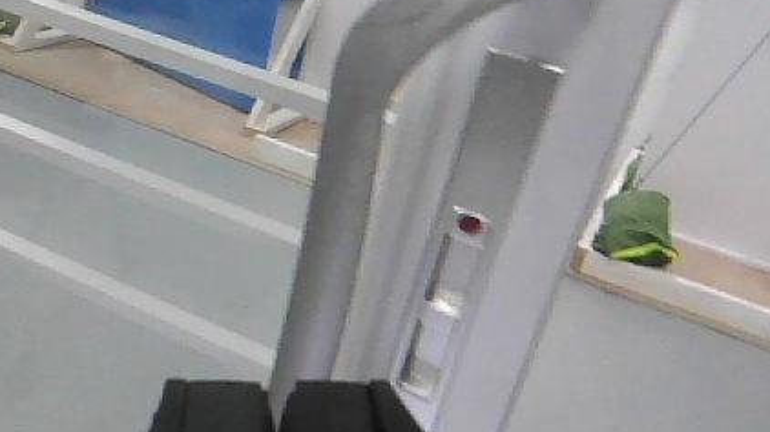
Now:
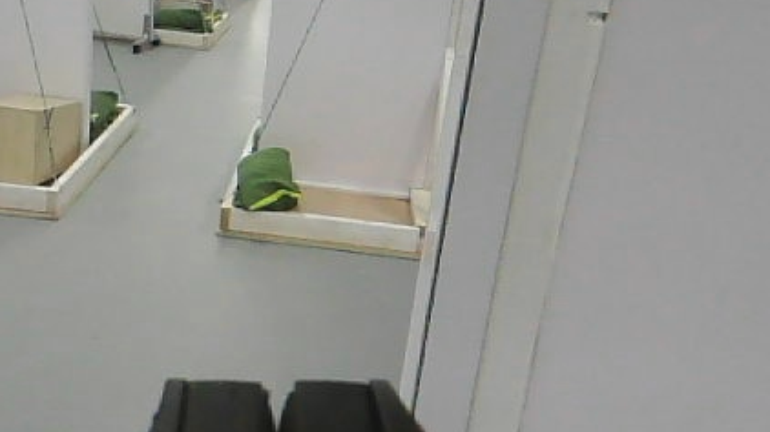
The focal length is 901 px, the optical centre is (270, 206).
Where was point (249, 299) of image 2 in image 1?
[594, 366]
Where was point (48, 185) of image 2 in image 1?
hidden
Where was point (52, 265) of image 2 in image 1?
hidden
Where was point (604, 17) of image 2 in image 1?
out of view
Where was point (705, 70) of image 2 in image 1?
out of view
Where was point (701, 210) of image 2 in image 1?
out of view
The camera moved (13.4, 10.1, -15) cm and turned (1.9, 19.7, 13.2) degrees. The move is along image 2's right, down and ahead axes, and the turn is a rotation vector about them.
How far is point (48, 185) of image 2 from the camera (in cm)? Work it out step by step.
Same point in image 1: hidden, so can't triangulate
Depth by eye ≈ 295.2 cm
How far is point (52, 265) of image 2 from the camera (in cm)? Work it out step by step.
Same point in image 1: hidden, so can't triangulate
Depth by eye ≈ 248.5 cm
